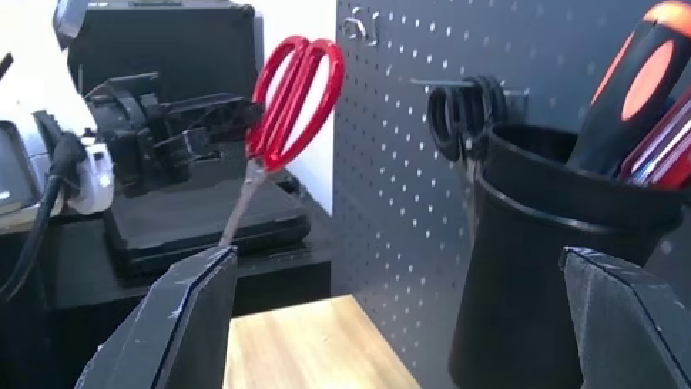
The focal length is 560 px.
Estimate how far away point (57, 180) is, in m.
0.271
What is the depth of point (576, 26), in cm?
30.4
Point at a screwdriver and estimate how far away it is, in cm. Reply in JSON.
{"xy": [640, 79], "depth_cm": 21.1}
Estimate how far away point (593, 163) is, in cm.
22.8
